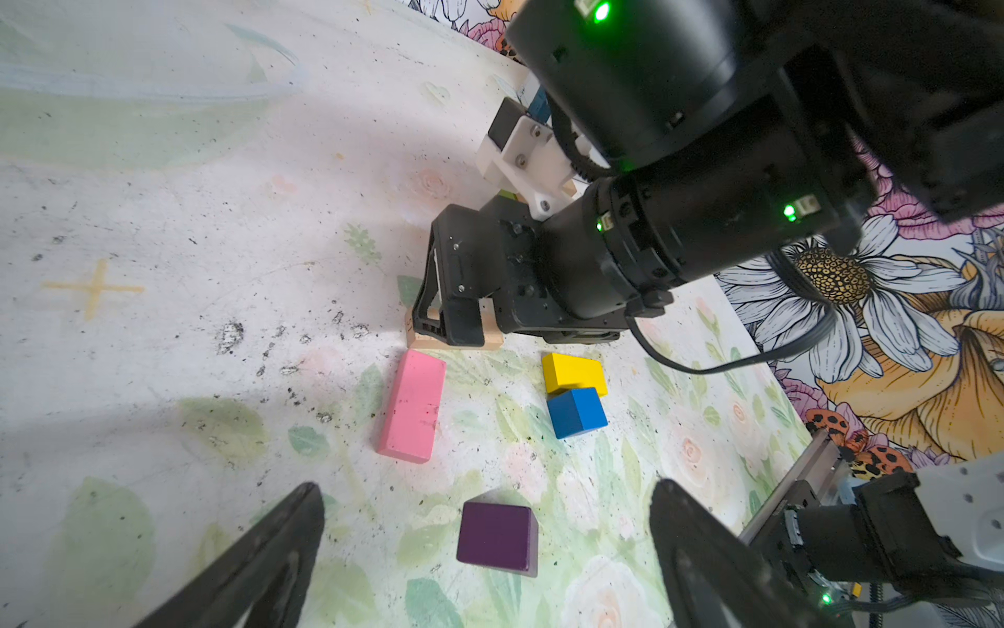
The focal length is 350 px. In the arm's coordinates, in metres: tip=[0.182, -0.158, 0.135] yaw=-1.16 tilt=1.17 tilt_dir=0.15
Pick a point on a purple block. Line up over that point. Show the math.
Purple block: at (497, 544)
Spot straight below the gripper: (357, 541)
Offset right in the picture ≈ 0.074 m
Offset up in the picture ≈ -0.001 m
Picture right, in the arm's axes = (cos(yaw), sin(yaw)) = (cos(-1.16), sin(-1.16)) = (0.399, -0.917)
Picture up, in the arm's axes = (-sin(yaw), cos(yaw)) = (0.917, 0.399)
Move = offset right × picture right + offset up × picture up = 0.074 × (0.399, -0.917) + (-0.001) × (0.917, 0.399) = (0.029, -0.068) m
New position = tip + move = (0.182, -0.158) + (0.029, -0.068) = (0.211, -0.226) m
Distance to move = √(0.029² + (-0.068)²) = 0.074 m
Lined up to begin with (within 0.02 m)? 0.074 ≥ 0.02, so no
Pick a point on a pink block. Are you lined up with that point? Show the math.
Pink block: at (416, 395)
Spot straight below the gripper: (357, 541)
Offset right in the picture ≈ 0.016 m
Offset up in the picture ≈ 0.070 m
Picture right, in the arm's axes = (cos(yaw), sin(yaw)) = (cos(-1.16), sin(-1.16)) = (0.399, -0.917)
Picture up, in the arm's axes = (-sin(yaw), cos(yaw)) = (0.917, 0.399)
Move = offset right × picture right + offset up × picture up = 0.016 × (0.399, -0.917) + 0.070 × (0.917, 0.399) = (0.071, 0.013) m
New position = tip + move = (0.182, -0.158) + (0.071, 0.013) = (0.253, -0.145) m
Distance to move = √(0.071² + 0.013²) = 0.072 m
Lined up (within 0.02 m)? 0.072 ≥ 0.02, so no
